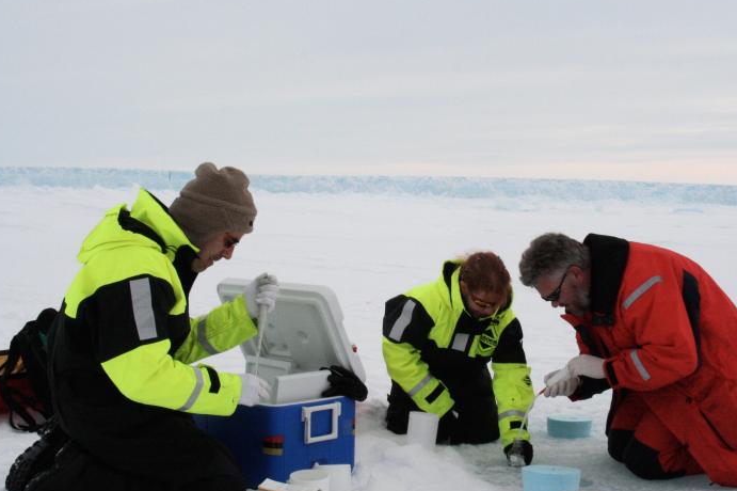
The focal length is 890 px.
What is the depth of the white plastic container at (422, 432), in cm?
377.9
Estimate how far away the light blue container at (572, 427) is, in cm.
422.3
